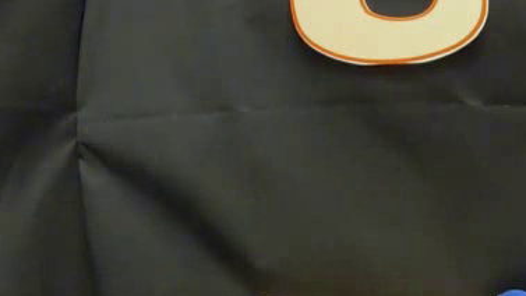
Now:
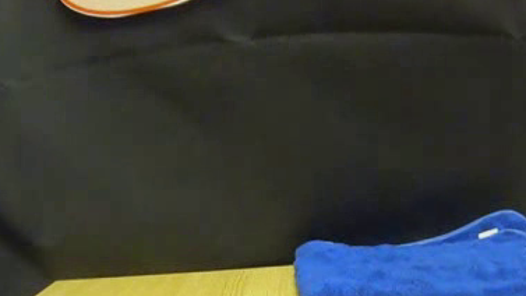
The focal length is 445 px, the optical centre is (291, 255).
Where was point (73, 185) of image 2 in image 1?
[306, 215]
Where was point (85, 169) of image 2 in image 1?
[321, 203]
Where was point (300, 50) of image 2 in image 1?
out of view
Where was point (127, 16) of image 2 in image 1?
[372, 65]
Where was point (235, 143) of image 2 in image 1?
[465, 195]
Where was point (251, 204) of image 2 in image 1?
[470, 251]
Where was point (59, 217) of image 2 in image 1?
[285, 243]
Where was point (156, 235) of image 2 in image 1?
[378, 270]
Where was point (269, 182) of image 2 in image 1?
[489, 233]
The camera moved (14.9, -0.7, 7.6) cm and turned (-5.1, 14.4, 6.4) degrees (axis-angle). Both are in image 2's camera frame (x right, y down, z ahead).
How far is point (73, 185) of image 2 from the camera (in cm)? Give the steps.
Match in image 1: (306, 215)
Lens distortion: too large to triangulate
Depth by eye ≈ 55.6 cm
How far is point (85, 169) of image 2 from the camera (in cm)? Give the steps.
Match in image 1: (321, 203)
Lens distortion: too large to triangulate
Depth by eye ≈ 54.8 cm
